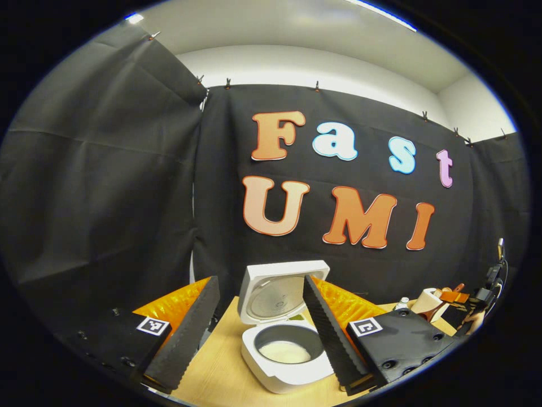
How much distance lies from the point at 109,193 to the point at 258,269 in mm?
538

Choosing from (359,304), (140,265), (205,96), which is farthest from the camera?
(205,96)

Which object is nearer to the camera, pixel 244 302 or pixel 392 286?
pixel 244 302

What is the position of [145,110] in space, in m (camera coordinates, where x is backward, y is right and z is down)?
(-0.496, -0.492, -0.422)

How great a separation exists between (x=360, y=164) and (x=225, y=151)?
28.22 inches

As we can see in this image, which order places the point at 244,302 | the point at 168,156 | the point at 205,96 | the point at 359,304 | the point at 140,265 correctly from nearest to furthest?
the point at 359,304 < the point at 244,302 < the point at 140,265 < the point at 168,156 < the point at 205,96

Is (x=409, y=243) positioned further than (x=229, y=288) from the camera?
No

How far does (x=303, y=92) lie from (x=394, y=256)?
3.757 ft

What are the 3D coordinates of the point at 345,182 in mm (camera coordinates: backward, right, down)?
(-813, 358, -115)

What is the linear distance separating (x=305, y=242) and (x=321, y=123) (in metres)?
0.69

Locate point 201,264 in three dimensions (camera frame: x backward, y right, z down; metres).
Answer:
(-0.940, -0.398, 0.402)

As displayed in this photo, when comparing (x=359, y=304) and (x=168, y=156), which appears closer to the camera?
(x=359, y=304)

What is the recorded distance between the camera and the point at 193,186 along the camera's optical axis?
95.7cm

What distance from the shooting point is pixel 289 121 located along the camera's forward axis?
33.53 inches

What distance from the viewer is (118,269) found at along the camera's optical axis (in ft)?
1.43

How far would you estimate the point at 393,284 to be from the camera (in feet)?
2.48

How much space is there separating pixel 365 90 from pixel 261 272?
47.59 inches

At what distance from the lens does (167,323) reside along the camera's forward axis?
0.204 ft

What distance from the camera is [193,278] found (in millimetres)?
954

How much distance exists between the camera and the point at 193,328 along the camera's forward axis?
0.246ft

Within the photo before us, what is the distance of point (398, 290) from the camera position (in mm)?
749

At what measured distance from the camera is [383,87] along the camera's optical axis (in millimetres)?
777

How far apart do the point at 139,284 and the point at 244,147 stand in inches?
35.19
